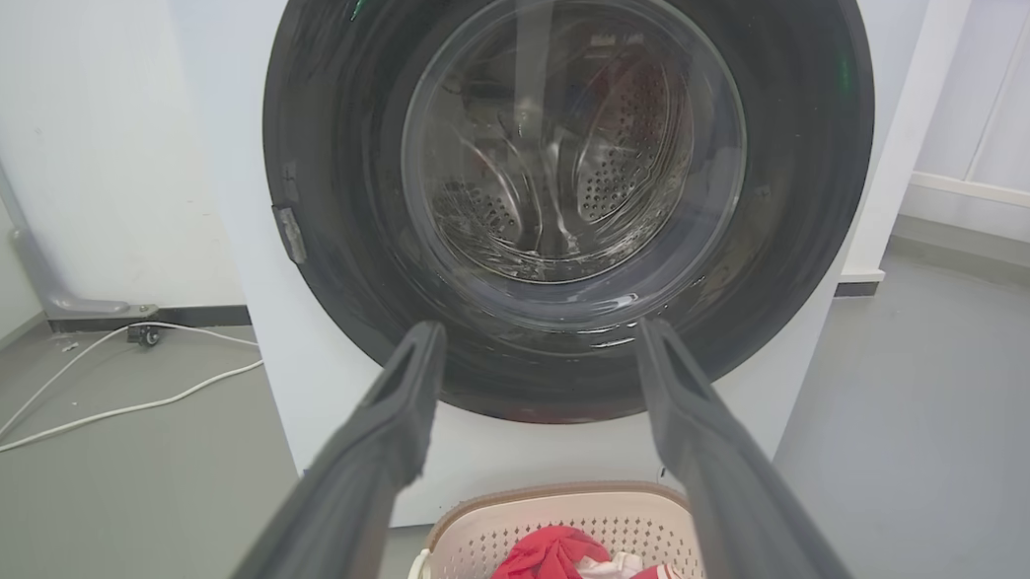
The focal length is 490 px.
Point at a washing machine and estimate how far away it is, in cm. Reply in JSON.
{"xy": [541, 145], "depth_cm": 45.7}
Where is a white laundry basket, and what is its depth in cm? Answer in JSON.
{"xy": [632, 515], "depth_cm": 55.6}
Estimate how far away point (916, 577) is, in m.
0.610
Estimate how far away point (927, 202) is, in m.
1.684
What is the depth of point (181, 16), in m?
0.331
